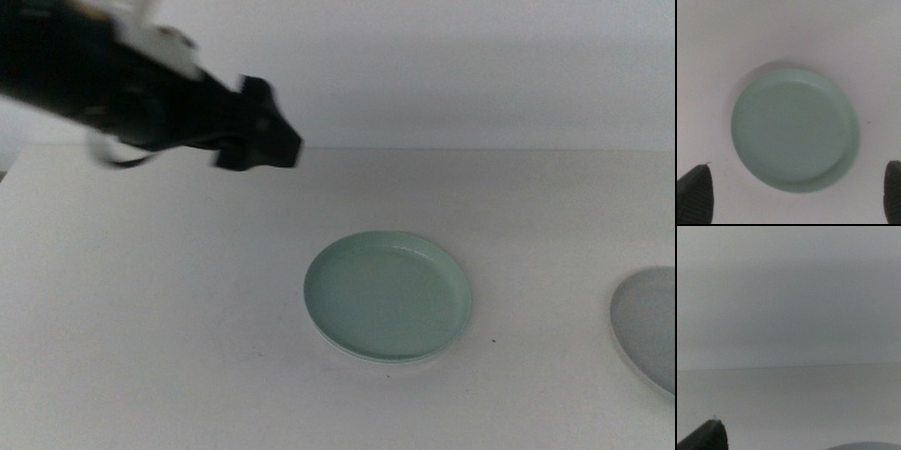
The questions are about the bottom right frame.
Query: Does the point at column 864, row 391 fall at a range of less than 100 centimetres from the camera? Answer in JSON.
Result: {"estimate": true}
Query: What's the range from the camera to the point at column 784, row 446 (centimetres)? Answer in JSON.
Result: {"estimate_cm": 44.6}
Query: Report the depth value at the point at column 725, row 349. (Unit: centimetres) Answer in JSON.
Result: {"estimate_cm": 65.8}
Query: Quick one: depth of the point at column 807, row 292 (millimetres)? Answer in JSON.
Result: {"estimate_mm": 614}
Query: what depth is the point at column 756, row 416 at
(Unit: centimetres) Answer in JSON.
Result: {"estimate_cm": 51.5}
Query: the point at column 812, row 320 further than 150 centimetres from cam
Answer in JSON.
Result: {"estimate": false}
